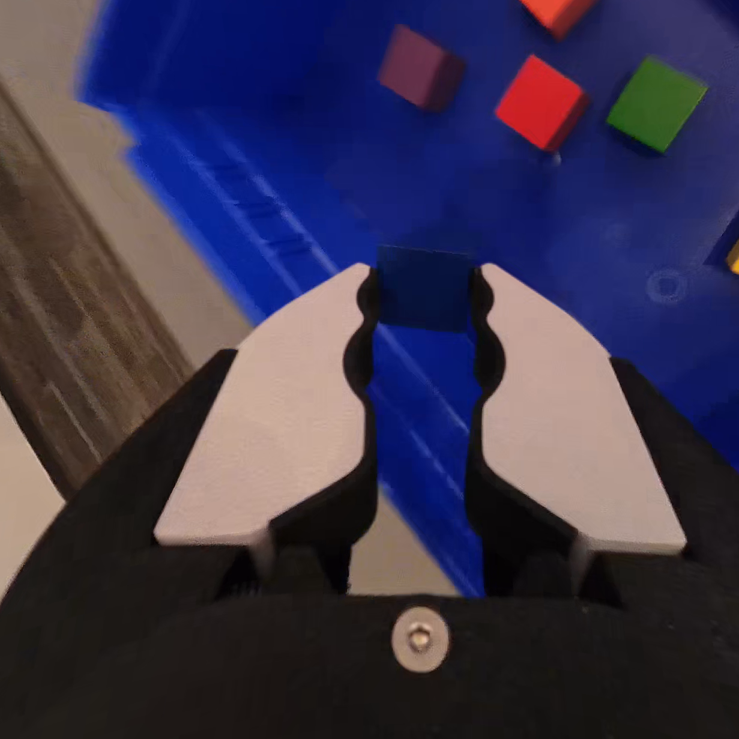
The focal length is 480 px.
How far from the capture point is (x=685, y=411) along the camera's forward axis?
206 mm

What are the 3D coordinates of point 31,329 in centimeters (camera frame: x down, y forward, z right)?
(-19.8, 215.4, -135.0)

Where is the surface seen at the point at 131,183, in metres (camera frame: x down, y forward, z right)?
(-0.142, 0.363, -0.171)

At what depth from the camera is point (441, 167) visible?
0.744 ft

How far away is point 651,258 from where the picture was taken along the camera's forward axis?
190 mm

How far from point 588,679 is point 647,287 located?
190mm

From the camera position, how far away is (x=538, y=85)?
6.57 inches

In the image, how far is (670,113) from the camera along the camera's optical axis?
5.82 inches

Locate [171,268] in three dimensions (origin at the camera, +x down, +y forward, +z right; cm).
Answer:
(-8.0, 37.0, -14.2)

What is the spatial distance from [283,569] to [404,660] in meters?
0.018

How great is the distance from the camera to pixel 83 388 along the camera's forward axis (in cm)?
206.4

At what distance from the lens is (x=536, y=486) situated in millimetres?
70

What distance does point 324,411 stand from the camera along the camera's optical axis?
0.084 meters

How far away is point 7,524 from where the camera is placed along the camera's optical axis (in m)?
2.197
